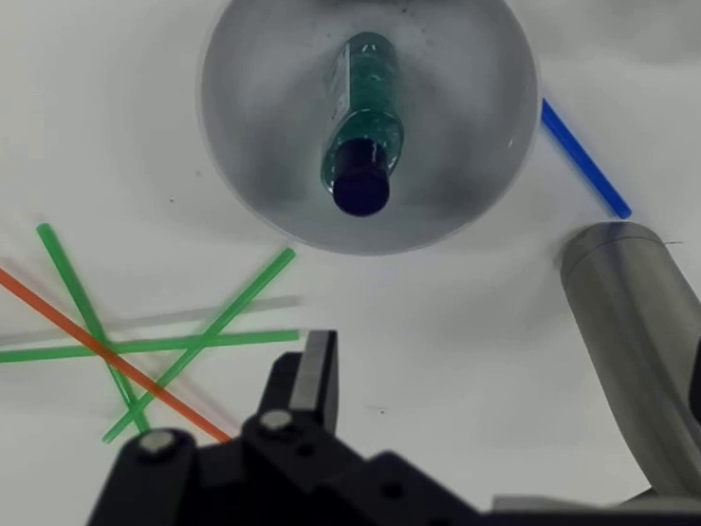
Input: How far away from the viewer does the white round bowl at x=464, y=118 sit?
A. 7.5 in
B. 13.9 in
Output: B
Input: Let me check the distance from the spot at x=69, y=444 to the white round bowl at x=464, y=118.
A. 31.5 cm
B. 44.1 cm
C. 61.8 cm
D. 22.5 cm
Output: B
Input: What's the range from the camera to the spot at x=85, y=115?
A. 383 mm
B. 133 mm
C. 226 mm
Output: A
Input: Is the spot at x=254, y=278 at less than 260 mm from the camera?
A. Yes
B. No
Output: B
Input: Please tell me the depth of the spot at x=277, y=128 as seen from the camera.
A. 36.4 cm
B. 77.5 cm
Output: A
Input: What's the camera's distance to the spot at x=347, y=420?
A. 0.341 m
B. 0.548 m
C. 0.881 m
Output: B
